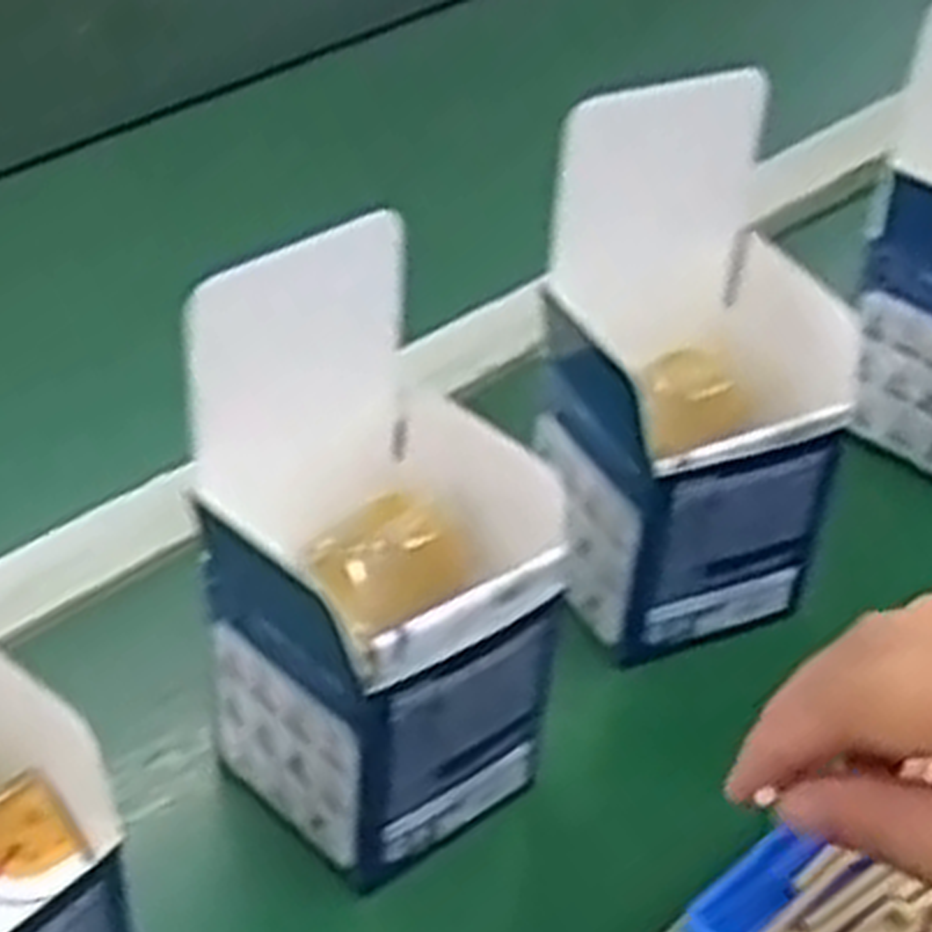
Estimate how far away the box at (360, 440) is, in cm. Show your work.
Endpoints: (351, 218), (413, 862)
Actual span ≈ 20.4 cm
Span in the image = sqrt((413 - 351)^2 + (862 - 218)^2) = 647 px
Focal length ≈ 1600 px
Depth = focal length * actual span / span in the image = 1600 * 20.4 / 647 = 50.4 cm
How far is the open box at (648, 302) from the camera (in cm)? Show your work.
Endpoints: (717, 72), (673, 652)
Actual span ≈ 20.7 cm
Span in the image = sqrt((717 - 673)^2 + (652 - 72)^2) = 582 px
Depth = focal length * actual span / span in the image = 1600 * 20.7 / 582 = 56.9 cm
